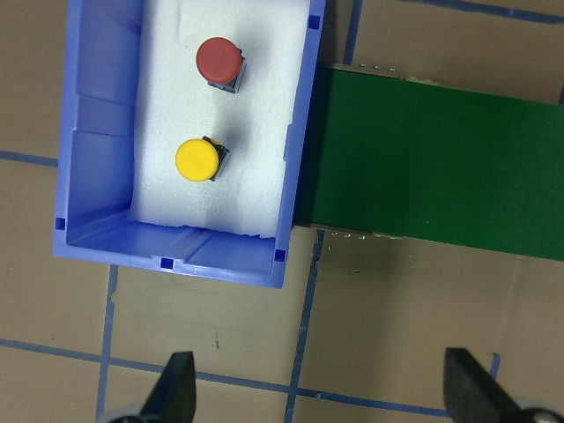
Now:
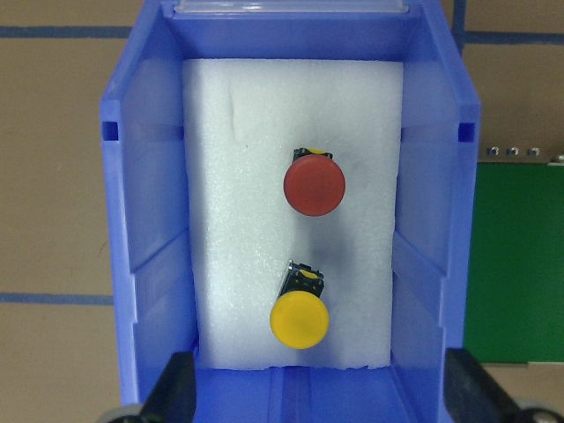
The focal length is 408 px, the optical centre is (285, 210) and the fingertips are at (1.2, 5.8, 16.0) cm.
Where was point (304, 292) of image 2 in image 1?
[203, 140]
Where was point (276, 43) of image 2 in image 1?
out of view
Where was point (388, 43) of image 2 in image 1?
out of view
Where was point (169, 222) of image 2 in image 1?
[118, 89]
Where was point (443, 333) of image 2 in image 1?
[284, 166]
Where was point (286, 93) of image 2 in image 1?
[221, 8]
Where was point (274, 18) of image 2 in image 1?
out of view
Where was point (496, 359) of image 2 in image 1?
[350, 227]
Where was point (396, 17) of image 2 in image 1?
out of view
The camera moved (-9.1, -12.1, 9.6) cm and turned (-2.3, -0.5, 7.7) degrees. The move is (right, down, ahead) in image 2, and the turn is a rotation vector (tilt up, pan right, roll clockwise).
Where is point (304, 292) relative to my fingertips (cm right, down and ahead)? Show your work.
Same point in image 1: (203, 140)
Lens distortion: small
With the camera's turn undone = (203, 140) rotated by (2.3, 0.5, -7.7) degrees = (196, 135)
Parallax in y = 135 - 292 = -157 px
Pixels from centre = 135 - 210 = -75 px
Depth = (focal length * move down - pixels from centre * move ahead) / parallax = (408 * (-12.1) - (-75) * 9.6) / (-157) = (-4936.8 - (-720)) / (-157) = -4216.8 / (-157) = 26.9 cm
Right of the camera = (x - centre x) * depth / focal length = (304 - 285) * 26.9 / 408 = 1.3 cm
Down from the camera = (y - centre y) * depth / focal length = (292 - 210) * 26.9 / 408 = 5.4 cm
From the fingertips = (right, down, depth) - fingertips = (1.3, 5.4, 26.9) - (1.2, 5.8, 16.0) = (0.1, -0.4, 10.9) cm
Between the fingers? no
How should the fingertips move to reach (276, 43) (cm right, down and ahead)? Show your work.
Same point in image 1: out of view, so can't triangulate
Depth ~ 29.5 cm
Right of the camera = (x - centre x) * depth / focal length = (276 - 285) * 29.5 / 408 = -0.7 cm
Down from the camera = (y - centre y) * depth / focal length = (43 - 210) * 29.5 / 408 = -12.1 cm
From the fingertips = (right, down, depth) - fingertips = (-0.7, -12.1, 29.5) - (1.2, 5.8, 16.0) = (-1.9, -17.9, 13.5) cm
Between the fingers? no
